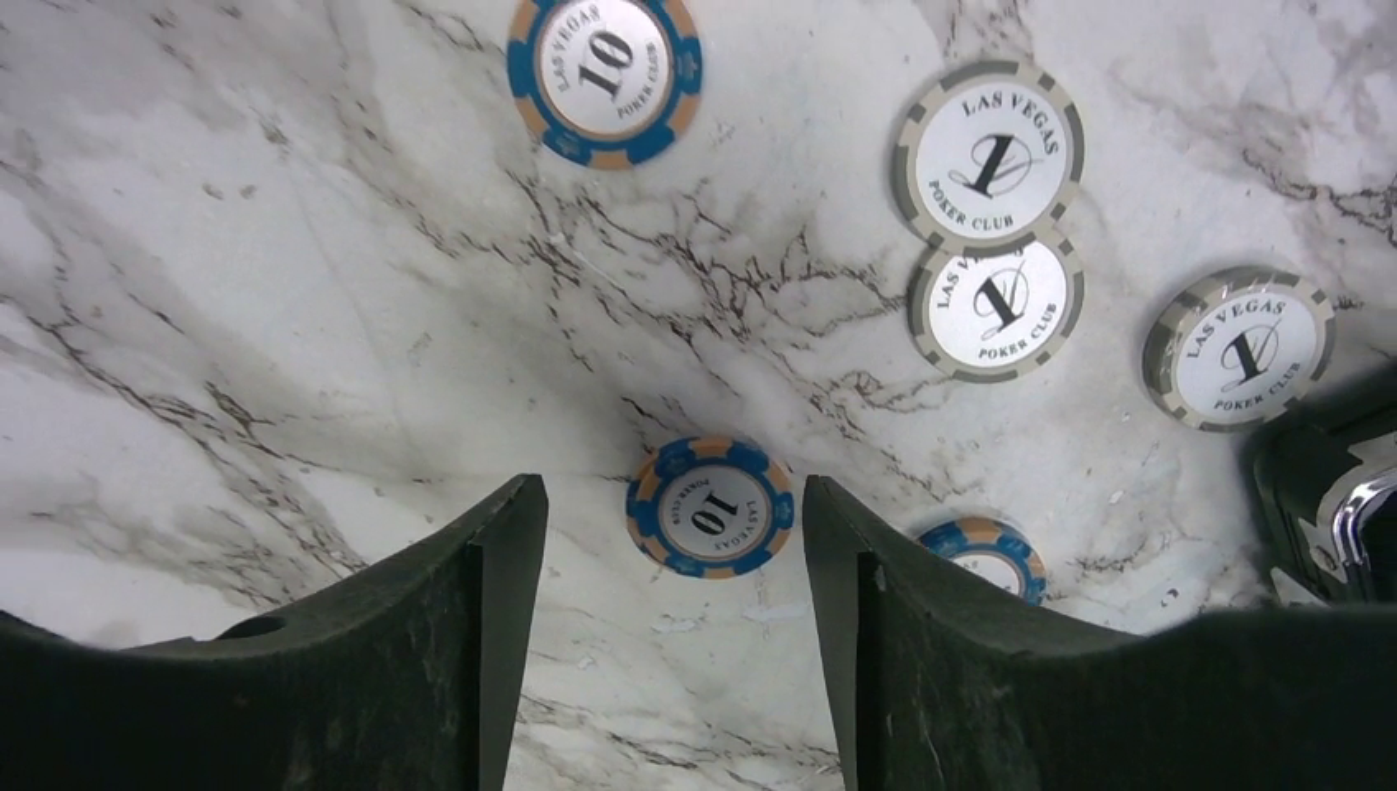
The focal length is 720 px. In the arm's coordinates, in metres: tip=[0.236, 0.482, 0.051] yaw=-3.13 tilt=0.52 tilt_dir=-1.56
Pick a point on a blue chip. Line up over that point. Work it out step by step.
Blue chip: at (603, 56)
Spot straight below the gripper: (682, 431)
Offset right in the picture ≈ -0.014 m
Offset up in the picture ≈ 0.085 m
Picture right, in the arm's axes = (cos(yaw), sin(yaw)) = (cos(-3.13), sin(-3.13)) = (-1.000, -0.012)
Picture up, in the arm's axes = (-sin(yaw), cos(yaw)) = (0.012, -1.000)
Move = offset right × picture right + offset up × picture up = -0.014 × (-1.000, -0.012) + 0.085 × (0.012, -1.000) = (0.015, -0.085) m
Target = tip + move = (0.236, 0.482) + (0.015, -0.085) = (0.251, 0.397) m
Length of the move = √(0.015² + (-0.085)²) = 0.086 m
Lined up already (within 0.02 m)? 0.086 ≥ 0.02, so no
